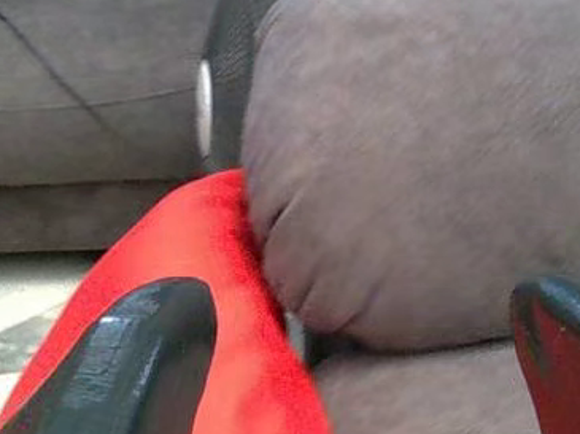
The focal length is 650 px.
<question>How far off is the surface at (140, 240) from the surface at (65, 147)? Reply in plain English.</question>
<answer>approx 54.2 centimetres</answer>
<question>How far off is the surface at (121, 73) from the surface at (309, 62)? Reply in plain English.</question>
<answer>approx 57.1 centimetres</answer>
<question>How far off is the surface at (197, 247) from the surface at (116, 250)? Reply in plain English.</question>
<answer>approx 8.2 centimetres</answer>
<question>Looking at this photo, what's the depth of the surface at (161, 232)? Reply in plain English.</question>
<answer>Its depth is about 38.0 centimetres.</answer>
